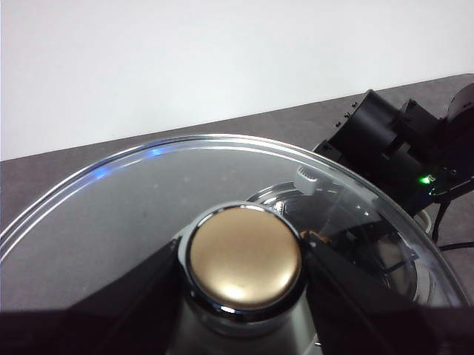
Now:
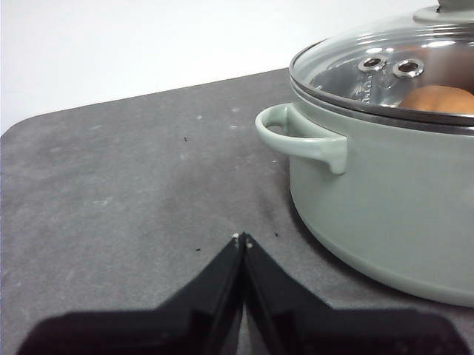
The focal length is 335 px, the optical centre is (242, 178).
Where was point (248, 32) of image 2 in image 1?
[200, 98]
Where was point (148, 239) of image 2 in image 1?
hidden
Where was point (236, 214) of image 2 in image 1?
hidden
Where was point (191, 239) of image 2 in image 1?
hidden
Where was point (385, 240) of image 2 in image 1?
out of view
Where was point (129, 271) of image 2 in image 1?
out of view
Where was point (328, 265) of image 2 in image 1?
out of view
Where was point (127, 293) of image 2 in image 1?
out of view
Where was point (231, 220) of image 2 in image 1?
hidden
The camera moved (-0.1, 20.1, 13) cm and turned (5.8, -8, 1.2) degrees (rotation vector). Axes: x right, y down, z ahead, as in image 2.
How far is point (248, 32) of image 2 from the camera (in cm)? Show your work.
Match in image 1: (200, 98)
Lens distortion: small
With the camera's turn undone = (200, 98) rotated by (-5.8, 8, -1.2) degrees = (246, 134)
Shift in y = 134 - 32 = 102 px
Pixels from centre = 134 - 178 = -44 px
Depth = (focal length * move down - pixels from centre * move ahead) / shift = (335 * 20.1 - (-44) * 13) / 102 = (6733.5 - (-572)) / 102 = 7305.5 / 102 = 71.6 cm
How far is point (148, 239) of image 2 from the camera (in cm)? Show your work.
Match in image 1: hidden, so can't triangulate
Depth by eye ≈ 32.7 cm
